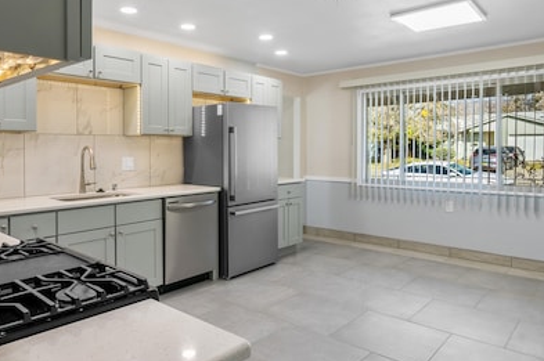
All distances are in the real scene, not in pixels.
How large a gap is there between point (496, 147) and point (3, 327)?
511 cm

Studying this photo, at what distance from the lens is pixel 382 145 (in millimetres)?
5780

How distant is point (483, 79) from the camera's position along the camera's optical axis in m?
4.98

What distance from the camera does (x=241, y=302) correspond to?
12.2ft

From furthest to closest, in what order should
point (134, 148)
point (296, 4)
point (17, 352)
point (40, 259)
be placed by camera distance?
1. point (134, 148)
2. point (296, 4)
3. point (40, 259)
4. point (17, 352)

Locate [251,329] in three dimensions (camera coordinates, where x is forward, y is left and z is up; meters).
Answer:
(3.17, 0.16, -1.07)

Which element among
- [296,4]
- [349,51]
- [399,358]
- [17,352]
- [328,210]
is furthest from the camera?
[328,210]

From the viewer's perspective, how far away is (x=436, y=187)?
5.39 metres

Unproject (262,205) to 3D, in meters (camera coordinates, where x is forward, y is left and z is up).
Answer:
(4.70, 0.12, -0.26)

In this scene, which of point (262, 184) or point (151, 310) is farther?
point (262, 184)

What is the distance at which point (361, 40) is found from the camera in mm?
4607

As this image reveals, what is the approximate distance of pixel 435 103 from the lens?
17.5ft

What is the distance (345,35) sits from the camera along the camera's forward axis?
4378 mm

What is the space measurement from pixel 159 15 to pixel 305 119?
3.30 meters

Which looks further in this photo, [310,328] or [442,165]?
[442,165]

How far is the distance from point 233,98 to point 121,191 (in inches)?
70.1

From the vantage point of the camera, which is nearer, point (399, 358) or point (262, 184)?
point (399, 358)

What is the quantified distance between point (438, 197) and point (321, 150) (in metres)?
1.74

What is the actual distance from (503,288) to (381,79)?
9.13ft

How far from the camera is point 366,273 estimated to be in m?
4.64

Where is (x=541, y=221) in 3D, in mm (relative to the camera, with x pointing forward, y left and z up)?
(4809, -2811, -419)

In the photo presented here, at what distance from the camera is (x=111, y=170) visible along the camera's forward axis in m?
4.05

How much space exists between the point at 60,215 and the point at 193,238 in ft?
4.37
